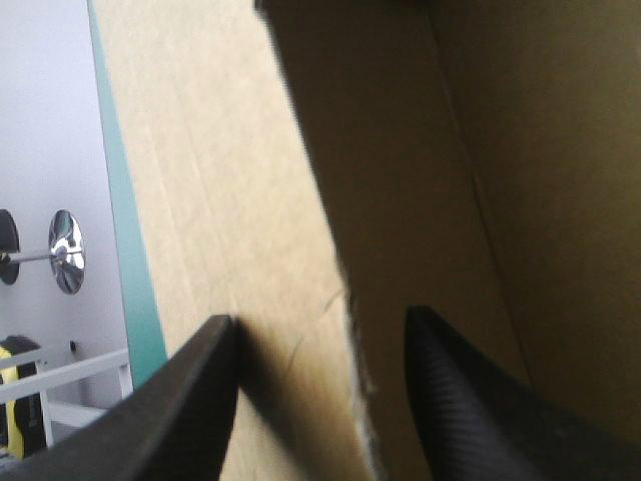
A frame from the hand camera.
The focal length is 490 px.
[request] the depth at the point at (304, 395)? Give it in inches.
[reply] 4.1 in
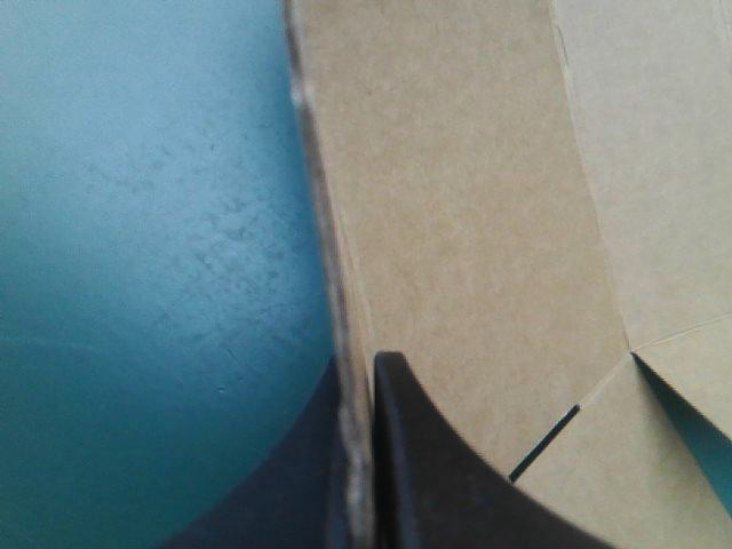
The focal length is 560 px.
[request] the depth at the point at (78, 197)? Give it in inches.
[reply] 11.1 in
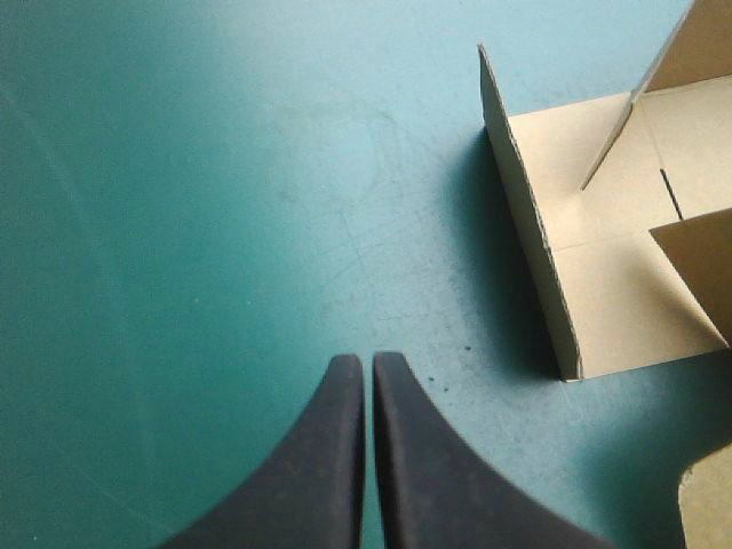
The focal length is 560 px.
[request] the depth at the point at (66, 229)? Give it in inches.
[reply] 14.5 in
